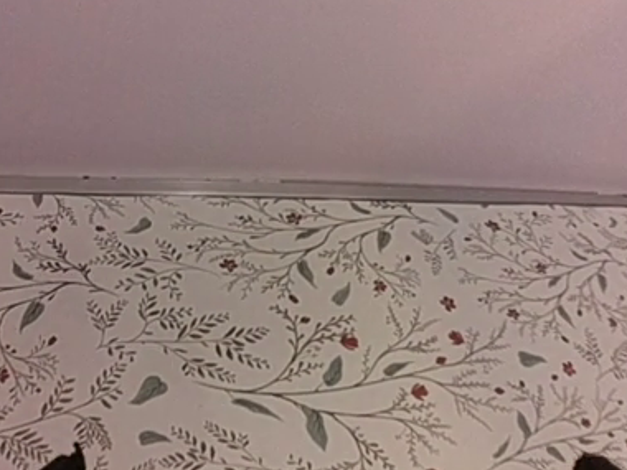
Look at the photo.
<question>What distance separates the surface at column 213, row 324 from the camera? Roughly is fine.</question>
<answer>Depth: 46 centimetres.</answer>
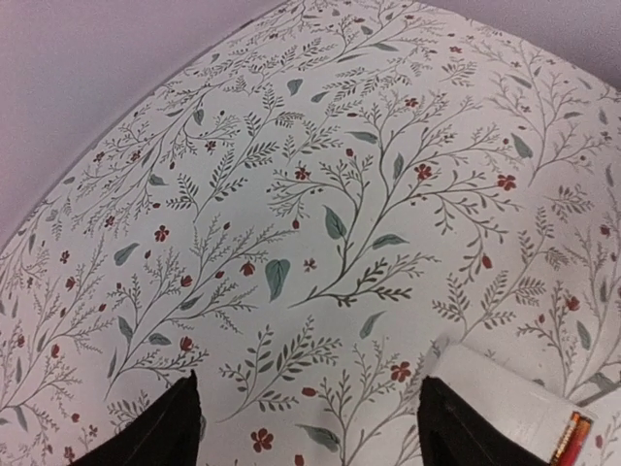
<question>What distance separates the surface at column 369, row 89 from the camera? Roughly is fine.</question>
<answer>Depth: 33 centimetres.</answer>
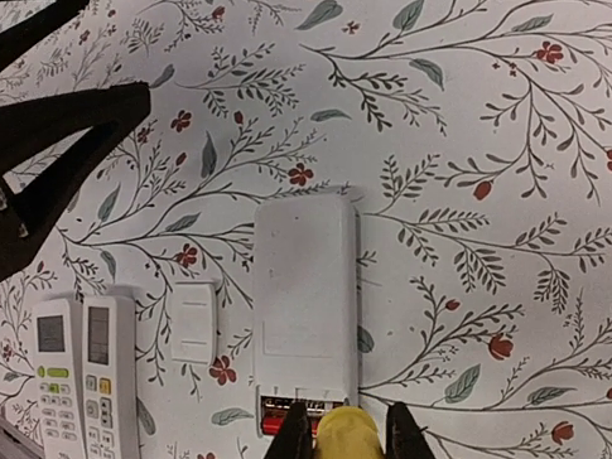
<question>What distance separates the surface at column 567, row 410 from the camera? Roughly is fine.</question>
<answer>Depth: 17 centimetres.</answer>
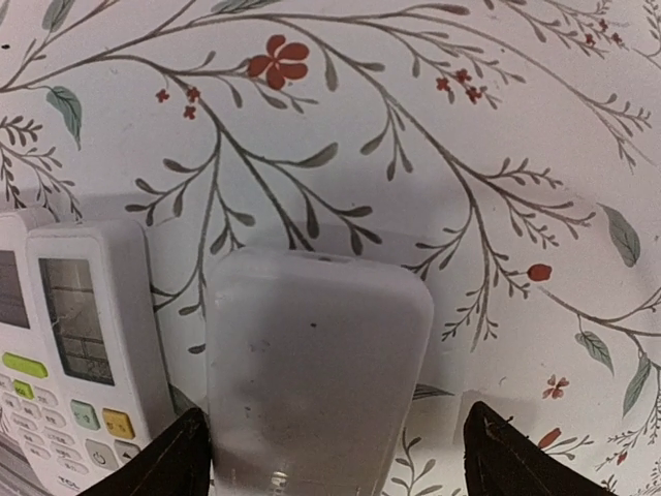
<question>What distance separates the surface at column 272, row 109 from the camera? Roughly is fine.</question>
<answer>Depth: 8 centimetres.</answer>
